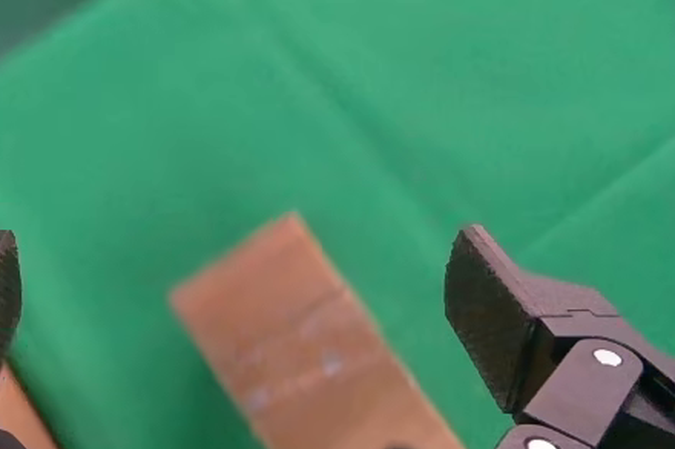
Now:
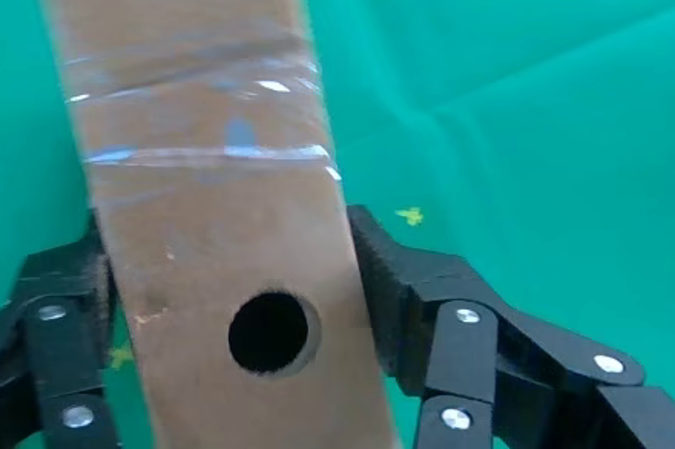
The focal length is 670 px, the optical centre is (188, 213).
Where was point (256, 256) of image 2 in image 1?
[386, 423]
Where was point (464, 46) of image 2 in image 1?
[505, 214]
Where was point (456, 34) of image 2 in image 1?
[495, 206]
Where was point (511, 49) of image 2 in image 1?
[546, 206]
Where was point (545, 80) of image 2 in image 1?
[585, 223]
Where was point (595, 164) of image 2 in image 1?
[660, 282]
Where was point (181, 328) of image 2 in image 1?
out of view
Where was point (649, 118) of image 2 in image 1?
out of view
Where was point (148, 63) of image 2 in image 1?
[282, 312]
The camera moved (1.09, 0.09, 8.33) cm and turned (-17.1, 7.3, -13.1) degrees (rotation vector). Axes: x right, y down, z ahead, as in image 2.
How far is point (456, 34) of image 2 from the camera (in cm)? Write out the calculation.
In image 1: (495, 206)
Lens distortion: small
Corrected for the turn = (495, 206) rotated by (17.1, -7.3, 13.1) degrees = (422, 67)
Disparity in x = 422 - 456 = -34 px
Pixels from centre = 422 - 188 = 234 px
Depth = (focal length × move right - pixels from centre × move ahead) / disparity = (670 × 1.09 - 234 × 8.33) / (-34) = (730.3 - 1949.22) / (-34) = -1218.92 / (-34) = 35.9 cm
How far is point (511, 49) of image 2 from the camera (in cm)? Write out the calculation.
In image 1: (546, 206)
Lens distortion: small
Corrected for the turn = (546, 206) rotated by (17.1, -7.3, 13.1) degrees = (467, 79)
Disparity in x = 467 - 511 = -44 px
Pixels from centre = 467 - 188 = 279 px
Depth = (focal length × move right - pixels from centre × move ahead) / disparity = (670 × 1.09 - 279 × 8.33) / (-44) = (730.3 - 2324.07) / (-44) = -1593.77 / (-44) = 36.2 cm
